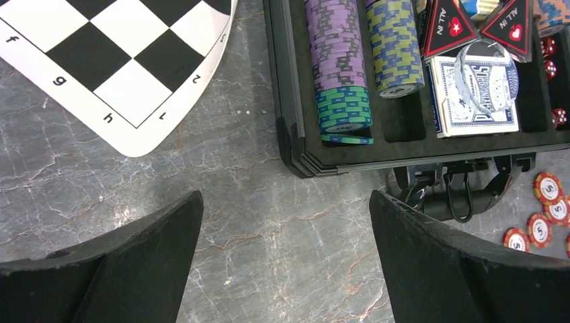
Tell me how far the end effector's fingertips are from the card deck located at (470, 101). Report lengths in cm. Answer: 18.8cm in a straight line.
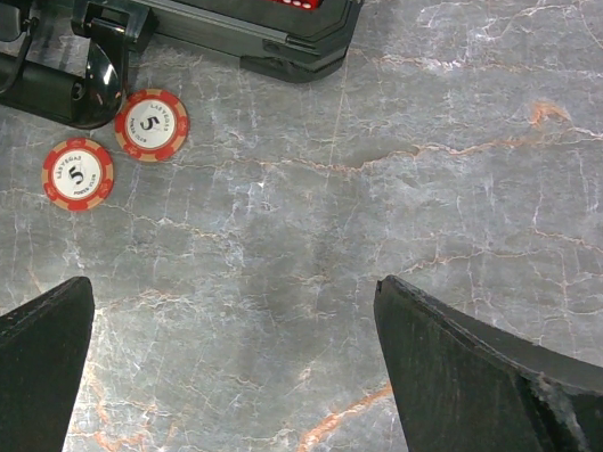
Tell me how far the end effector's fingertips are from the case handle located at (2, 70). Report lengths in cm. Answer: 18.4cm in a straight line.
